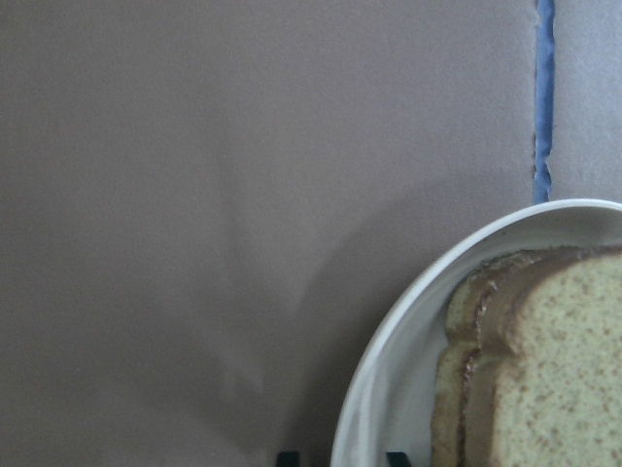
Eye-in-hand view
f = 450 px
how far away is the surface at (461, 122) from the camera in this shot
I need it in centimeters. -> about 18.3 cm
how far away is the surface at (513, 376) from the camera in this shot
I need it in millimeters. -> about 135 mm
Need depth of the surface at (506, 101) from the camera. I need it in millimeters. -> about 189 mm
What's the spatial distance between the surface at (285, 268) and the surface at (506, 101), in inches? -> about 4.6 in
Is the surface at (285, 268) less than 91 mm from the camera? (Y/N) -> N
